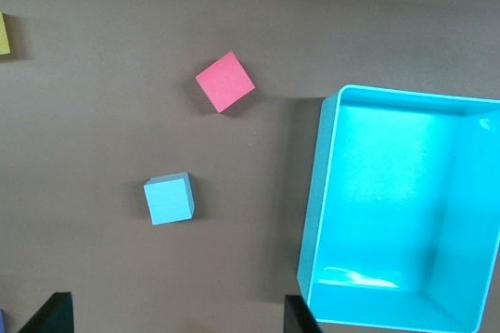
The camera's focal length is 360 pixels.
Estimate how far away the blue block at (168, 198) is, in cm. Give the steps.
Physical span ≈ 6.3 cm
Opposite edges: (147, 203), (191, 194)
Span in the image = √((191 - 147)² + (203 - 194)²) = 45 px
Depth = focal length · physical span / span in the image = 360 · 6.3 / 45 = 50.4 cm
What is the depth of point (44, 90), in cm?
55.4
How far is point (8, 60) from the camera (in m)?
0.548
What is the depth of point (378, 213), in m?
0.571
